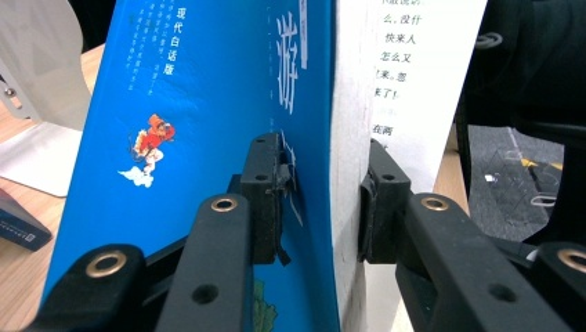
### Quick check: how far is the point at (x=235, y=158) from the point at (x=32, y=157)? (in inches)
They're about 10.9 inches apart.

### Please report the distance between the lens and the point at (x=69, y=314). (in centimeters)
Maybe 4.5 centimeters.

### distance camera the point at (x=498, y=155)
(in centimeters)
The camera is 137.0 centimeters from the point at (x=498, y=155).

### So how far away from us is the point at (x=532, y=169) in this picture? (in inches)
It's 50.1 inches away.

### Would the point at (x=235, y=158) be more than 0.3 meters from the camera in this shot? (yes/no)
no

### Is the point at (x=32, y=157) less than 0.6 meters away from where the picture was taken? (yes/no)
yes

